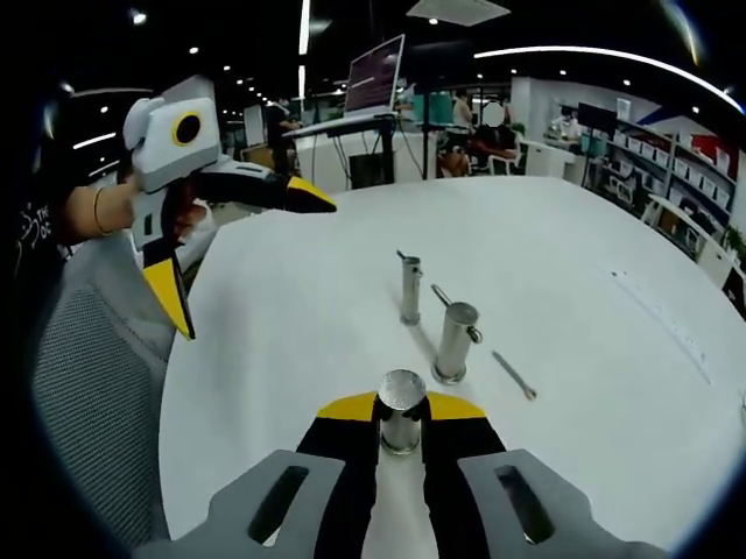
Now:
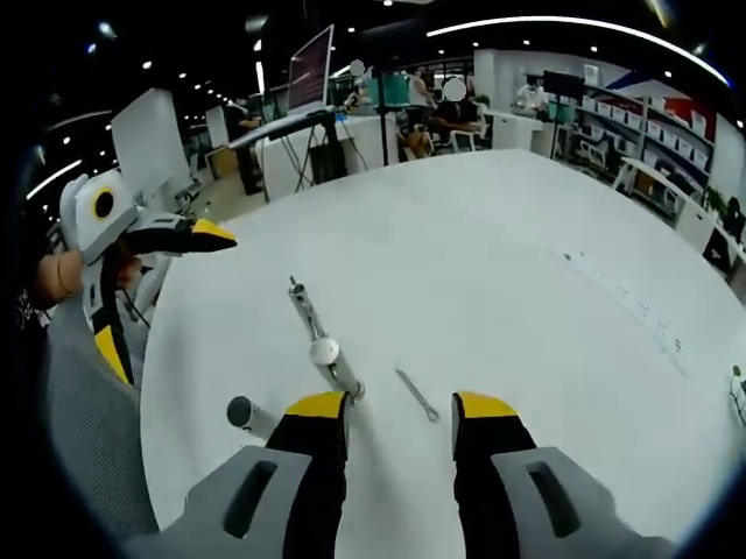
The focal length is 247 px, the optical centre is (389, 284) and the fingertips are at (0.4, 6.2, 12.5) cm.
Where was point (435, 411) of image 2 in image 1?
[532, 390]
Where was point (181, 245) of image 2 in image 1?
[267, 199]
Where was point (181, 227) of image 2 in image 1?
[272, 179]
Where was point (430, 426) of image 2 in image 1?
[527, 405]
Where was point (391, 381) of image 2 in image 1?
[490, 362]
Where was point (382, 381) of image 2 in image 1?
[480, 362]
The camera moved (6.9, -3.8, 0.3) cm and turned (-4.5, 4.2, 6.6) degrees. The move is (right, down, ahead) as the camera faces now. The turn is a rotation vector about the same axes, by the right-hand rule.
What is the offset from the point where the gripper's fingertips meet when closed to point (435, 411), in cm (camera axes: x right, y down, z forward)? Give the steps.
In image 1: (532, 390)
Lens distortion: too large to triangulate
Depth by eye ≈ 16.1 cm
Right of the camera ≈ 3.3 cm
Down from the camera ≈ 9.3 cm
From the fingertips = (right, down, depth) − fingertips = (3.3, 9.3, 16.1) − (0.4, 6.2, 12.5) = (2.9, 3.1, 3.6) cm
Between the fingers? no
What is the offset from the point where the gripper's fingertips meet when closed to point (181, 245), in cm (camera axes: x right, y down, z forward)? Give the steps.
In image 1: (267, 199)
Lens distortion: significant, but it mostly cancels in the depth
Corrected for the turn = (267, 199) rotated by (4.5, -4.2, -6.6) degrees = (229, 189)
Shift in y = 189 − 245 = -56 px
Pixels from centre = 189 − 284 = -95 px
Depth = (focal length × move down − pixels from centre × move ahead) / shift = (247 × (-3.8) − (-95) × 0.3) / (-56) = (-938.6 − (-28.5)) / (-56) = -910.1 / (-56) = 16.3 cm
Right of the camera ≈ -19.0 cm
Down from the camera ≈ -3.5 cm
From the fingertips = (right, down, depth) − fingertips = (-19.0, -3.5, 16.3) − (0.4, 6.2, 12.5) = (-19.4, -9.7, 3.8) cm
Between the fingers? no
